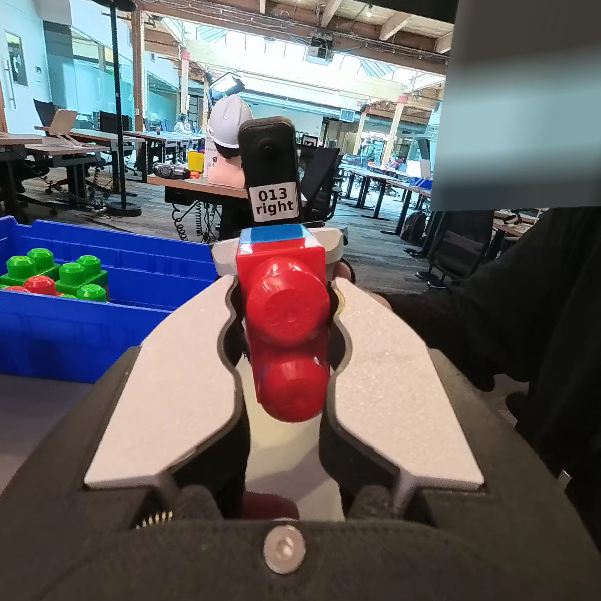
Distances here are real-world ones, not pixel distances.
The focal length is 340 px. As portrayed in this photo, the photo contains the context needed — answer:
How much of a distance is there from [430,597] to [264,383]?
80 mm

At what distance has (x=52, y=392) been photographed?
1.049ft

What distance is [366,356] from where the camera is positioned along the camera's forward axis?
89 mm

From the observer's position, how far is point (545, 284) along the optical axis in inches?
13.59

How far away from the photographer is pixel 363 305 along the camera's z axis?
0.11 meters

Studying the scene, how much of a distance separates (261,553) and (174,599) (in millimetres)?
12

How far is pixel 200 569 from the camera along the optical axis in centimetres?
4.5

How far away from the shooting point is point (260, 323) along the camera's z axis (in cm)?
11.1

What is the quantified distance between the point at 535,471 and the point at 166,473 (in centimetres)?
6.8

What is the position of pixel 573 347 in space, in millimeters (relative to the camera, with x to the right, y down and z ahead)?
(228, 40, 297)

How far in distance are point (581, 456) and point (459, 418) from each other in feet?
0.95

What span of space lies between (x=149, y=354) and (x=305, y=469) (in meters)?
0.25

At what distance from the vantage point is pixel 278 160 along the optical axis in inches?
10.84

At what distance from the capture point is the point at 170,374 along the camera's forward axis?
8.2cm

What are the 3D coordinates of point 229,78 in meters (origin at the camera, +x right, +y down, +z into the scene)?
(-0.658, -2.014, 3.163)

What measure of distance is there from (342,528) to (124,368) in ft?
0.20

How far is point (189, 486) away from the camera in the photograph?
0.207ft

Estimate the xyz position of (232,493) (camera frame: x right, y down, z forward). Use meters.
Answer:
(-0.051, 0.144, 0.249)
